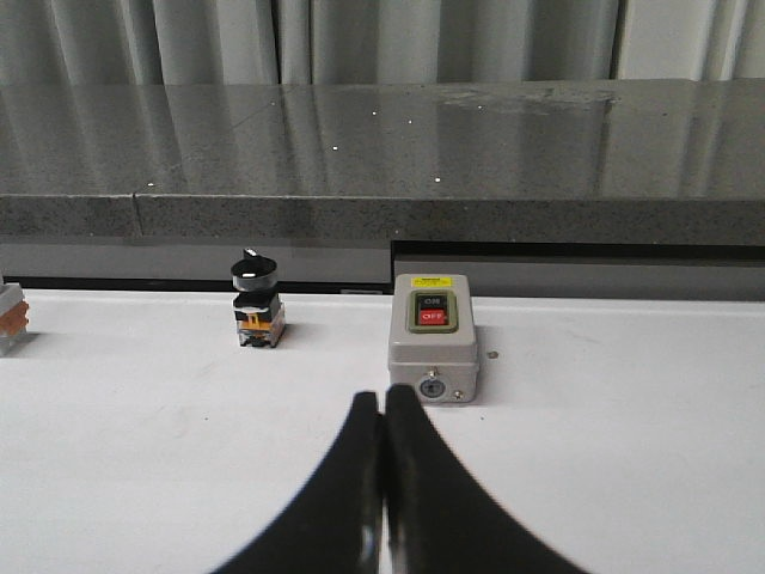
Question: which direction does the grey box seen at (433, 337) need to be dragged to reach the black-knobbed switch, right or left?
Answer: Left

Question: Looking at the gripper camera image, is the grey box seen at (433, 337) narrower than 3 cm? Write 1 for yes and 0 for no.
Answer: 0

